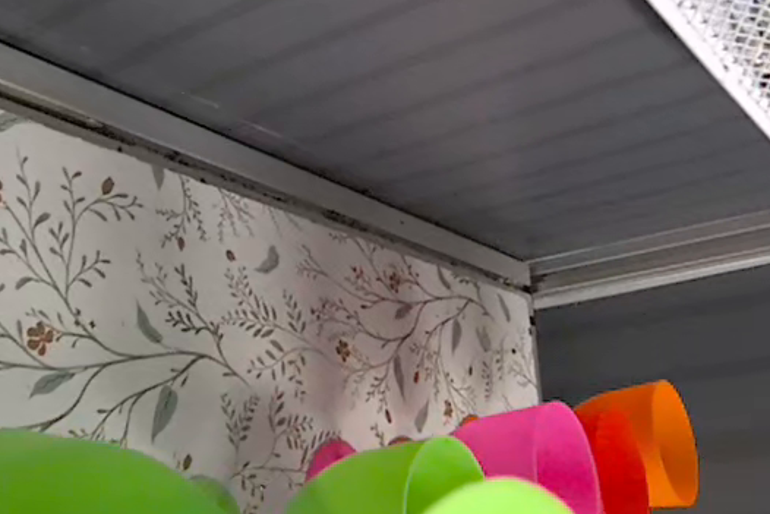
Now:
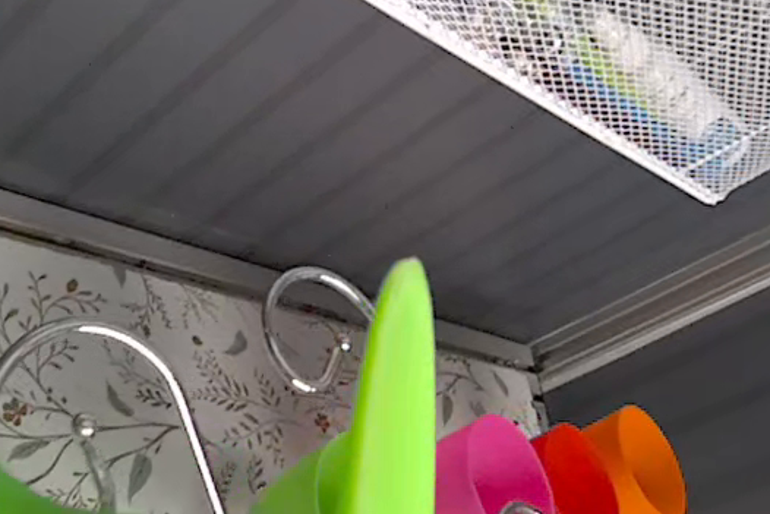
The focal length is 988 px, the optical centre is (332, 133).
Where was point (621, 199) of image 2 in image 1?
[704, 157]
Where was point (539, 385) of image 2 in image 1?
[533, 306]
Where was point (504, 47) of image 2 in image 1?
[767, 84]
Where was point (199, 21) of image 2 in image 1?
out of view
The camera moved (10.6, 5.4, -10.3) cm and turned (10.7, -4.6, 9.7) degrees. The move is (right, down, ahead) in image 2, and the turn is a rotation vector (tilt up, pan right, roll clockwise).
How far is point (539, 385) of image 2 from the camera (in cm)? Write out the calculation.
Match in image 1: (533, 306)
Lens distortion: small, but non-square pixels can throw off triangulation
Depth by eye ≈ 107.2 cm
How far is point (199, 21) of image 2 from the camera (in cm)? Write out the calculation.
Match in image 1: out of view, so can't triangulate
Depth by eye ≈ 57.5 cm
